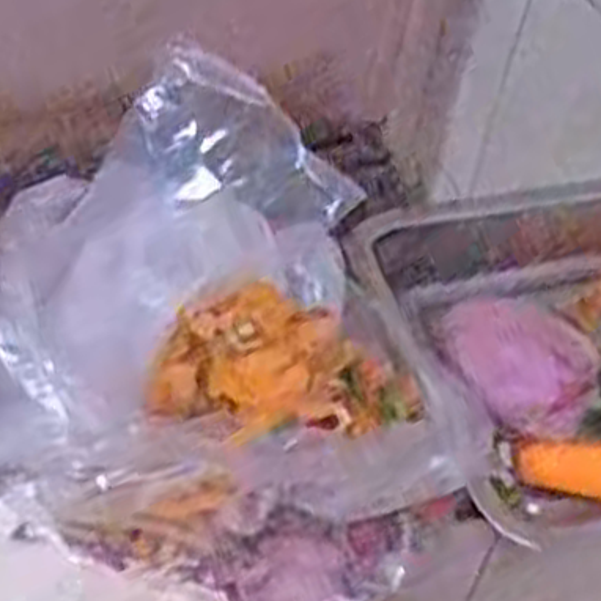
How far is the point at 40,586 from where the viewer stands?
57.2cm

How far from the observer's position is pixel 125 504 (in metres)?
0.565

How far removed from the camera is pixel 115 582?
578mm

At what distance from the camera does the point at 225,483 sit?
55.9cm

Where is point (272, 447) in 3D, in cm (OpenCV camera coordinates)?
(-1.3, 6.9, 55.0)

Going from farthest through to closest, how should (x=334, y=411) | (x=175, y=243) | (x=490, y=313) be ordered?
(x=490, y=313), (x=175, y=243), (x=334, y=411)

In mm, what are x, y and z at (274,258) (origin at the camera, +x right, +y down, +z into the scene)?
(-14, -22, 615)

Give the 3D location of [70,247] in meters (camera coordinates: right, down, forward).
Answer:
(-0.119, -0.027, 0.608)

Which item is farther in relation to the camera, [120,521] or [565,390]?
[565,390]

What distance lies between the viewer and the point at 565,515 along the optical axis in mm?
643

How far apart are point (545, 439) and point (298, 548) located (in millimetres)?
150

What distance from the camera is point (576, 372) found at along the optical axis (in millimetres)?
653

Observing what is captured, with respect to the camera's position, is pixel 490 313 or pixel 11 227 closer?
pixel 11 227

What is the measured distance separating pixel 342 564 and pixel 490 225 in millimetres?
244

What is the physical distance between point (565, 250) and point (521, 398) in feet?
0.453

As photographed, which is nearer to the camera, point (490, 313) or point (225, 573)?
point (225, 573)

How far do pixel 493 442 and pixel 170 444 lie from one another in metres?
0.189

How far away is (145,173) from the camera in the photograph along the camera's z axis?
61.4 cm

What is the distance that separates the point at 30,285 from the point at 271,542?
0.178m

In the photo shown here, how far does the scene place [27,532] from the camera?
57.5 centimetres

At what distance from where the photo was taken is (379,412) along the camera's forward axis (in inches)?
22.55

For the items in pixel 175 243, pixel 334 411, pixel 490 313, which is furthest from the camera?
pixel 490 313

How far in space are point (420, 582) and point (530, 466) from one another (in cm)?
9.6
